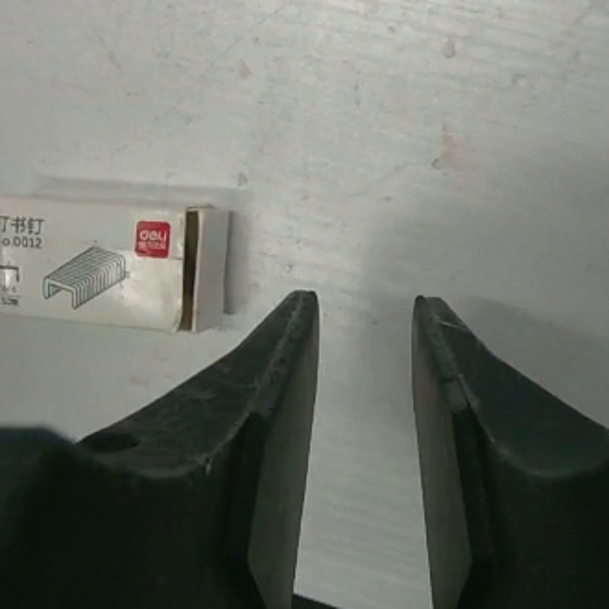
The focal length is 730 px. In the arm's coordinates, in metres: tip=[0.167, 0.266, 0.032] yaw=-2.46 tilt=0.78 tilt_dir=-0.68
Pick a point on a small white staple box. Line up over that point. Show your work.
Small white staple box: pixel (143, 266)
Spot straight below the gripper: (391, 283)
Offset right in the picture ≈ -0.057 m
Offset up in the picture ≈ 0.005 m
Picture right, in the arm's axes = (cos(yaw), sin(yaw)) = (cos(-2.46), sin(-2.46)) = (-0.777, -0.630)
Picture up, in the arm's axes = (-sin(yaw), cos(yaw)) = (0.630, -0.777)
Move = offset right × picture right + offset up × picture up = -0.057 × (-0.777, -0.630) + 0.005 × (0.630, -0.777) = (0.047, 0.032) m
Goal = tip + move = (0.167, 0.266) + (0.047, 0.032) = (0.214, 0.298) m
Distance to move = √(0.047² + 0.032²) = 0.057 m
Lined up before the move (within 0.02 m)? 0.057 ≥ 0.02, so no
